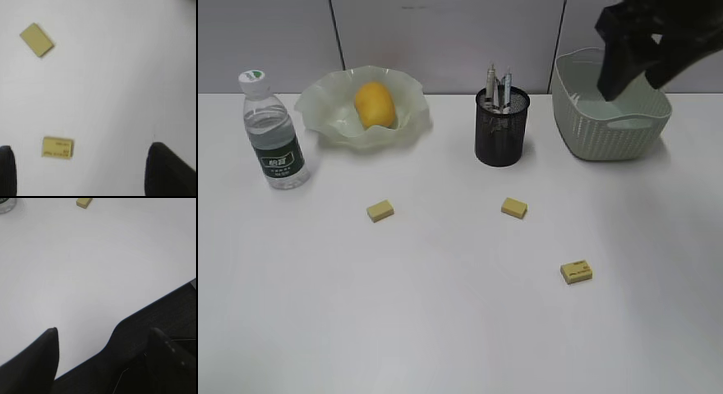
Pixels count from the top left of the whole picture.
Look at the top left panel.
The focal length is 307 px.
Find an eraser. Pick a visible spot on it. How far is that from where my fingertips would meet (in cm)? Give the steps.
Where the fingertips would meet: at (81, 167), depth ≈ 12.1 cm
Eraser: at (58, 147), depth ≈ 33.7 cm
Ahead = object depth - fingertip depth = 33.7 - 12.1 = 21.6 cm
Right of the fingertips ≈ -2.8 cm
Down from the fingertips ≈ 2.3 cm
Total distance = √(ahead² + right² + down²) = √(21.6² + (-2.8)² + 2.3²) = 21.9 cm
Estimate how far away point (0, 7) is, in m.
0.33
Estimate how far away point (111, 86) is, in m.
0.34
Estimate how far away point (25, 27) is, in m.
0.33
